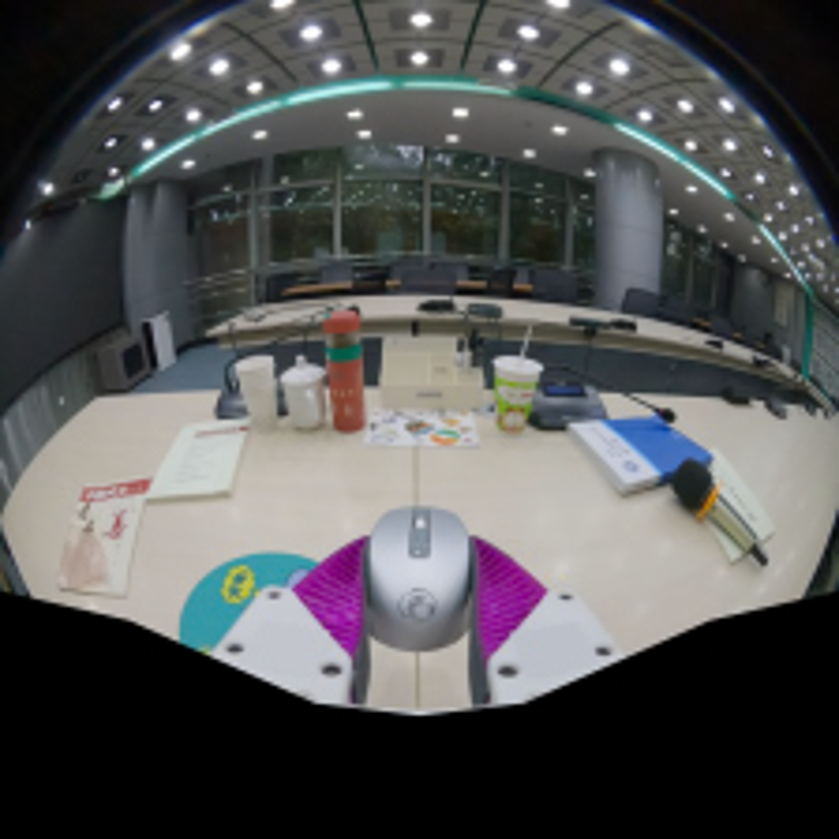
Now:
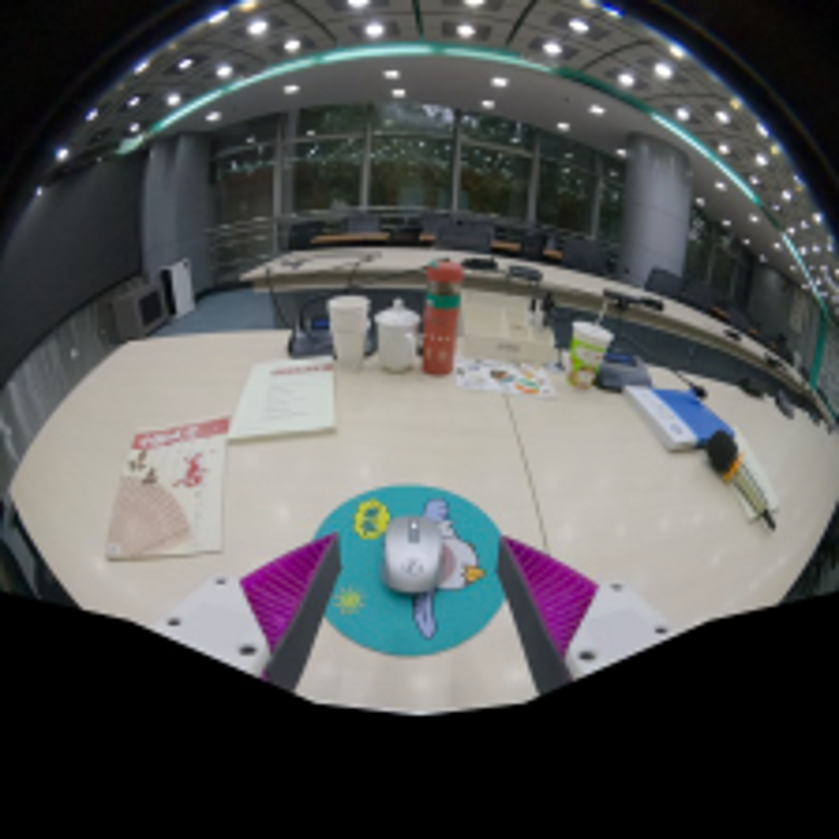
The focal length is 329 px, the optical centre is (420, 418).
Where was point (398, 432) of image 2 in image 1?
[287, 496]
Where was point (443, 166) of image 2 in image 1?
[418, 208]
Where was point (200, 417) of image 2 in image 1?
[134, 475]
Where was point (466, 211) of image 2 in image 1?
[440, 253]
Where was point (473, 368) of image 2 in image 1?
[389, 421]
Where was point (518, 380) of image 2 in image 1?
[437, 430]
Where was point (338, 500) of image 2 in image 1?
[215, 563]
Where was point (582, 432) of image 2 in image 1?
[501, 486]
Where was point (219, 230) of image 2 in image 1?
[197, 282]
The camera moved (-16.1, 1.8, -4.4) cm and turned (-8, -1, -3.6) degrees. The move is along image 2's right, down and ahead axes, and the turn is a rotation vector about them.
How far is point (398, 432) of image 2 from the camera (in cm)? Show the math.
In image 1: (287, 496)
Lens distortion: too large to triangulate
Depth by eye: about 51.0 cm
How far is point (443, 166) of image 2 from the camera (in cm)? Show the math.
In image 1: (418, 208)
Lens distortion: too large to triangulate
Depth by eye: about 382.0 cm
